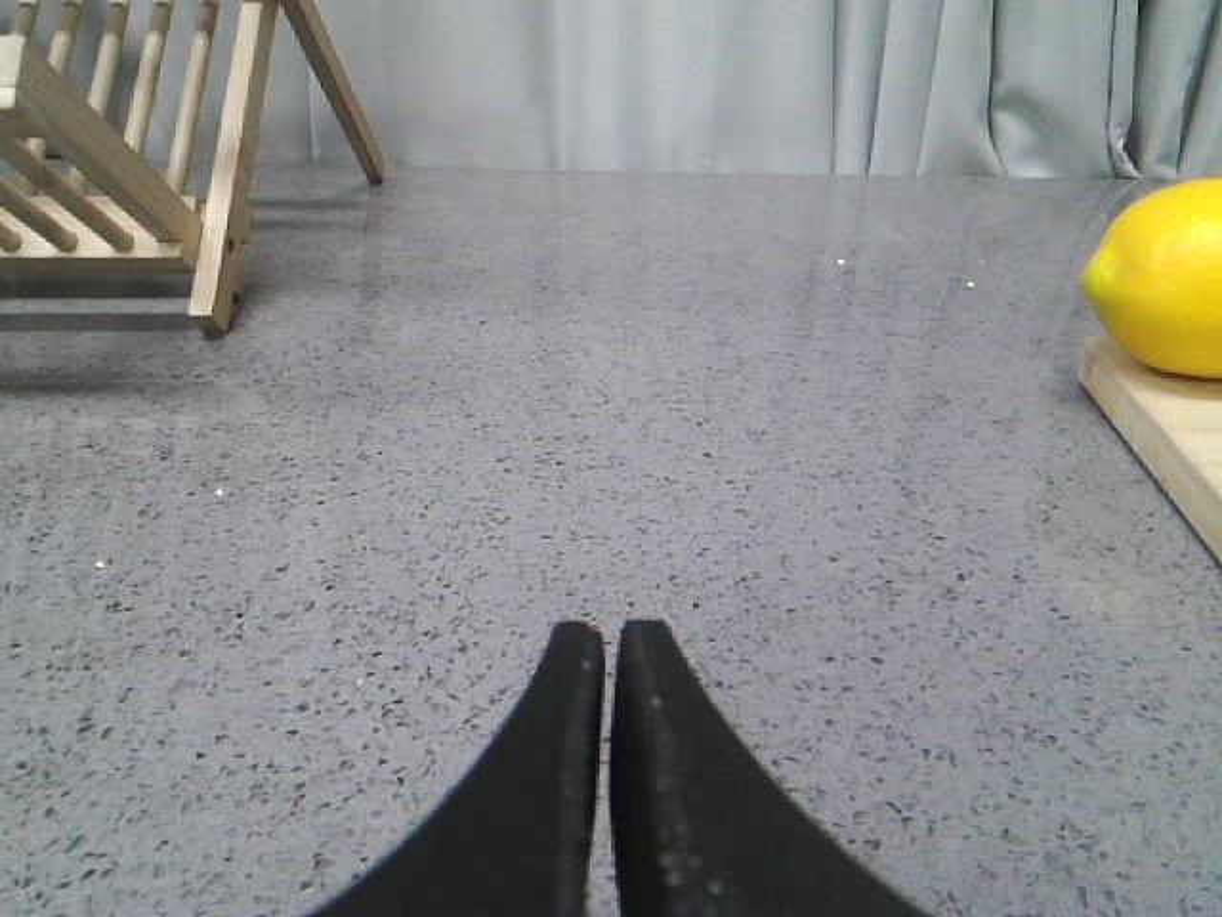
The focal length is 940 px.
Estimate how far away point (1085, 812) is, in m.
0.186
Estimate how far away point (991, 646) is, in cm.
22.9
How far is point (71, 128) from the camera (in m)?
0.311
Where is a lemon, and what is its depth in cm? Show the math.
Pixel: (1152, 281)
Opposite edges: (1151, 195), (1151, 365)
Size in pixels = 365 - 195 = 170 px
Actual size ≈ 5.5 cm
Depth = focal length * actual size / size in pixels = 940 * 5.5 / 170 = 30.4 cm
